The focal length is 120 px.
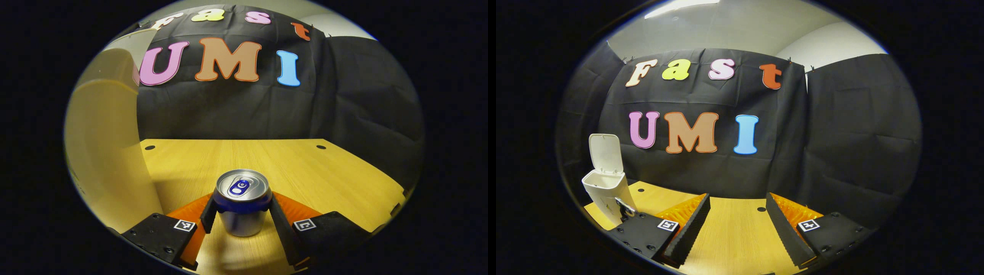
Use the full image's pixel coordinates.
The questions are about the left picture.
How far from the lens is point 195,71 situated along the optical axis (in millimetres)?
451

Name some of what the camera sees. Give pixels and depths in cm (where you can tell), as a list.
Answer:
- white bin [102,152]
- pop can [242,187]: 10.9 cm
- wooden desktop [304,171]: 33.3 cm

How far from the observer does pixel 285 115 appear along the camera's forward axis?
62.5 centimetres

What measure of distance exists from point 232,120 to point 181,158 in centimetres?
32.9

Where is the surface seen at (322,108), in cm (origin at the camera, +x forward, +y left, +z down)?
(62.3, -50.1, -21.8)

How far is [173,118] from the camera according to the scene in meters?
0.528

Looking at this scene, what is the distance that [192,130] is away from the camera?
580mm

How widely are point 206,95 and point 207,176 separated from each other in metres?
0.416

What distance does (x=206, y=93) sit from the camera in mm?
511

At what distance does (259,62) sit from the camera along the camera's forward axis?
0.500m

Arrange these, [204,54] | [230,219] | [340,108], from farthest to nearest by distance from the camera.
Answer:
[340,108]
[204,54]
[230,219]

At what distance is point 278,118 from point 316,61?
51.7 centimetres

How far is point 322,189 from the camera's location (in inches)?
9.74

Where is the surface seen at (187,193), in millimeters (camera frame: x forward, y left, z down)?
(226, 128, 142)

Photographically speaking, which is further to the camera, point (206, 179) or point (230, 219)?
point (206, 179)

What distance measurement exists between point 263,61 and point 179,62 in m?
0.429

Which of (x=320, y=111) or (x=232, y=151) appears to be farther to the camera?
(x=320, y=111)

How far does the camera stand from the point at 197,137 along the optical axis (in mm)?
604
